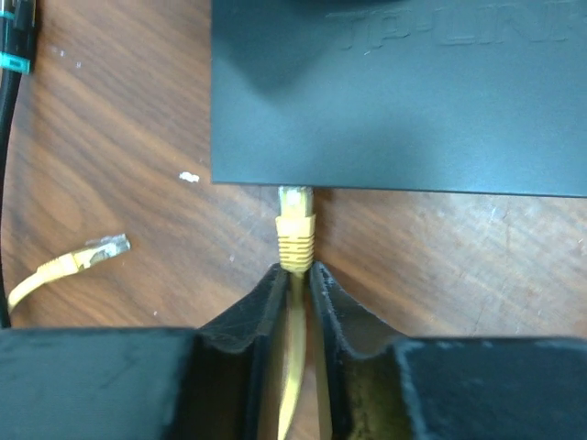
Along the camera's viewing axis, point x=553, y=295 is 5 inches out.
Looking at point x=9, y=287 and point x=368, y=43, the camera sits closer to point x=368, y=43.
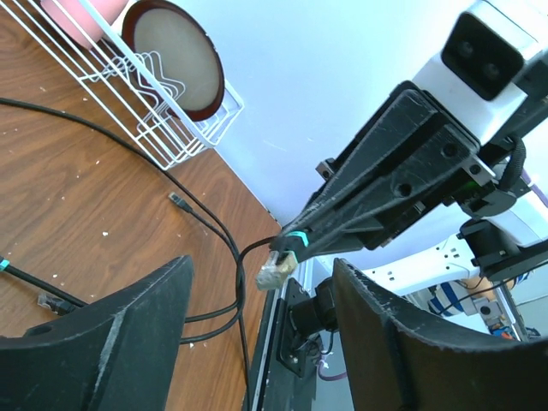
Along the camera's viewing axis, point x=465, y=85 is 7 inches out.
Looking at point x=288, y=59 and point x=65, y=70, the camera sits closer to point x=65, y=70.
